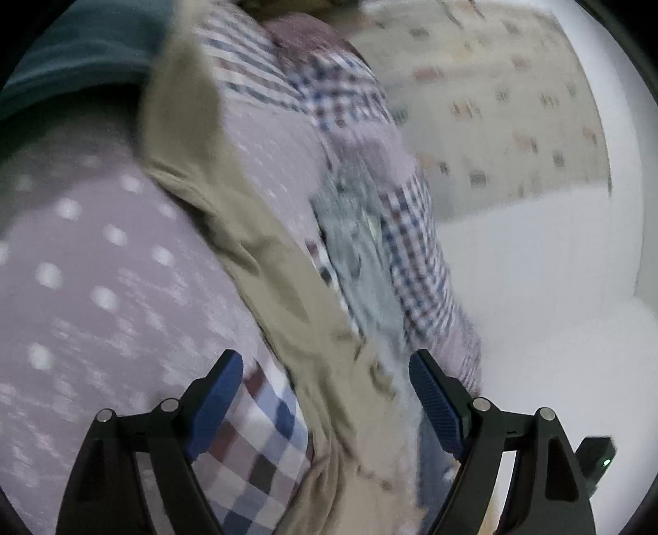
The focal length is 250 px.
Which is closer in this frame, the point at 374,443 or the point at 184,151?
the point at 184,151

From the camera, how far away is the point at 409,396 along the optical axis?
724mm

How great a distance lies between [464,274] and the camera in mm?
1278

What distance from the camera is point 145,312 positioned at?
0.09 m

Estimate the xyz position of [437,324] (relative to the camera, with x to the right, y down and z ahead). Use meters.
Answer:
(0.435, 0.150, 0.894)

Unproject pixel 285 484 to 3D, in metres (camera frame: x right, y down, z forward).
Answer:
(-0.028, 0.146, 0.143)

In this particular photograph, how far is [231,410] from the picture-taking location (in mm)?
127

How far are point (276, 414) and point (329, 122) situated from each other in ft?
2.14

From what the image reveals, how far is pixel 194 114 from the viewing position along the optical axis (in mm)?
121

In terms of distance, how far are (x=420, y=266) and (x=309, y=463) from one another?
0.73 metres

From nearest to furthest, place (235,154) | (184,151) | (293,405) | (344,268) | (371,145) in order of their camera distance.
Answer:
(184,151), (293,405), (235,154), (344,268), (371,145)

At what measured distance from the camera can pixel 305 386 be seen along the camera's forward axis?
20.6 cm

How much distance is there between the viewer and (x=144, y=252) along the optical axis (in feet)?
0.32

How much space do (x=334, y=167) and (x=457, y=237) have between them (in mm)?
929

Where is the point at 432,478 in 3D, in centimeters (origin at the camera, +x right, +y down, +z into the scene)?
(45.0, 80.4, 75.4)

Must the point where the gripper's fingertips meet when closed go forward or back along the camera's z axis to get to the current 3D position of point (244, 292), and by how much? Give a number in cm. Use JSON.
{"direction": "forward", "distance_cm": 4.8}

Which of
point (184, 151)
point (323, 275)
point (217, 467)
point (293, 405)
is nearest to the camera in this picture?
point (217, 467)

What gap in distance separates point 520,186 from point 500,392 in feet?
4.14

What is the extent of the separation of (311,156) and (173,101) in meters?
0.40

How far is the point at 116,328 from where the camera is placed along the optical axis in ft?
0.25

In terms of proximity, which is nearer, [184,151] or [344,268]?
[184,151]

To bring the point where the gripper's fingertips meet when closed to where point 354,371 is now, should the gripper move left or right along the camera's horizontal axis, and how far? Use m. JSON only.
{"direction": "right", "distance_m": 0.044}

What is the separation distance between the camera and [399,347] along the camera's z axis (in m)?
0.62

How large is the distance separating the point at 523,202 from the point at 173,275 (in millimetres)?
1515

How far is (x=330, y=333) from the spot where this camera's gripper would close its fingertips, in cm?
16.7

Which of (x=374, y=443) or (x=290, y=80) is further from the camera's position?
(x=290, y=80)

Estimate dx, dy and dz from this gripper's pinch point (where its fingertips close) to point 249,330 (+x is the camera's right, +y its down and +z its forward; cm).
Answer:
(-5.1, -0.4, 3.5)
